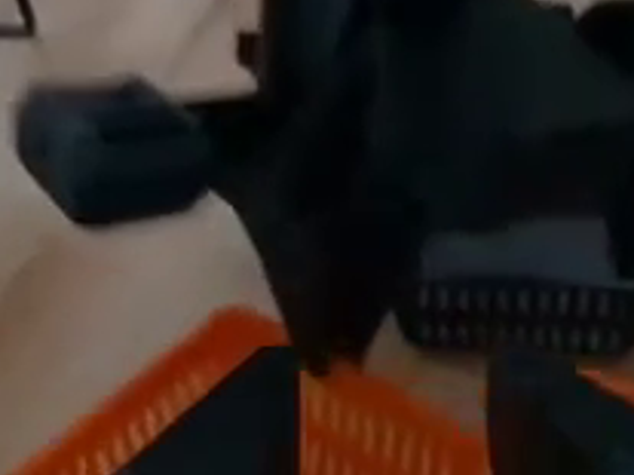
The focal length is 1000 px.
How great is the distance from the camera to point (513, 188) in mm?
233

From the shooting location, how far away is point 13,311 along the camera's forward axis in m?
0.43

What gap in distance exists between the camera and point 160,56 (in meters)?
0.58

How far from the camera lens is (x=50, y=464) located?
0.28m

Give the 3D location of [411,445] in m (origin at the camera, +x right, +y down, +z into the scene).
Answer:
(0.032, 0.070, 0.336)

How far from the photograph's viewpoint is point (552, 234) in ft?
1.44

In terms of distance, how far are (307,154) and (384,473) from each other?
139 millimetres

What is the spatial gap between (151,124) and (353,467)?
0.16m

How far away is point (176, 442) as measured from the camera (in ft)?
0.26

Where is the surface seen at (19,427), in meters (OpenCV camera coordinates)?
(-0.115, 0.073, 0.384)

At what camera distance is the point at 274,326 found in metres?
0.34

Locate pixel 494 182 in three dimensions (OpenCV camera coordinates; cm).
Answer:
(4.1, -1.3, 23.1)

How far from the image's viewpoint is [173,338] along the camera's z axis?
1.351 feet

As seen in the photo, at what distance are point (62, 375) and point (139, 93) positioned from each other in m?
0.19

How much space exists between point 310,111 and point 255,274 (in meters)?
0.20

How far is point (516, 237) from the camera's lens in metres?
0.44

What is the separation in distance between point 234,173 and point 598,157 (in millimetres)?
92

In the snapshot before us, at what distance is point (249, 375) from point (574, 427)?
0.03 m
